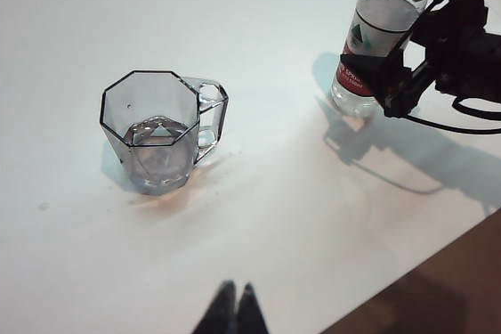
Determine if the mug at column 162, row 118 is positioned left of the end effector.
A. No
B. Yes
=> B
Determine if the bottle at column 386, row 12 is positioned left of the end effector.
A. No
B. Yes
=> A
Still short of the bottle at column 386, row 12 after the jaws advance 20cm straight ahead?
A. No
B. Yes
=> B
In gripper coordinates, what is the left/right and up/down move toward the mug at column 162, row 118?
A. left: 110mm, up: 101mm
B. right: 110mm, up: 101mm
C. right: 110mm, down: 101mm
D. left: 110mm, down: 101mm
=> D
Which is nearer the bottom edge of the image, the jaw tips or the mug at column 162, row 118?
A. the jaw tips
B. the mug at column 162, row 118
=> A
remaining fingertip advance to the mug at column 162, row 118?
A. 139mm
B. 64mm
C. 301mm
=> C
